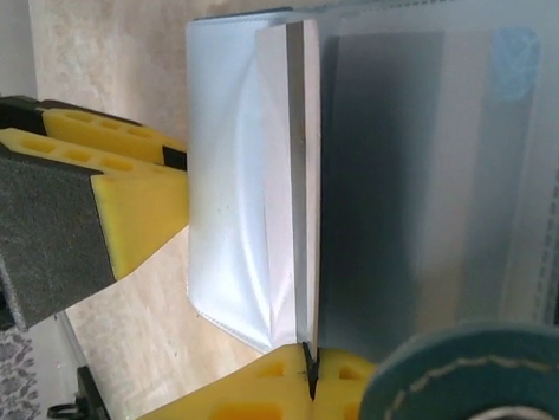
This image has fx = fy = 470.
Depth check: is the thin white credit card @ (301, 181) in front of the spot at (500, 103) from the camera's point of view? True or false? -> False.
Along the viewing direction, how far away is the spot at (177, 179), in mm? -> Close to 159 millimetres.
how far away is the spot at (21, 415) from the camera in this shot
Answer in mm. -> Depth: 746 millimetres.
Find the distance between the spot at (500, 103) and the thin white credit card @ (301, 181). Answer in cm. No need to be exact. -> approx 4 centimetres
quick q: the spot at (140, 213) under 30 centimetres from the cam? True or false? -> True.
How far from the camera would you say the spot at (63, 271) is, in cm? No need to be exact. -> Its depth is about 15 centimetres.
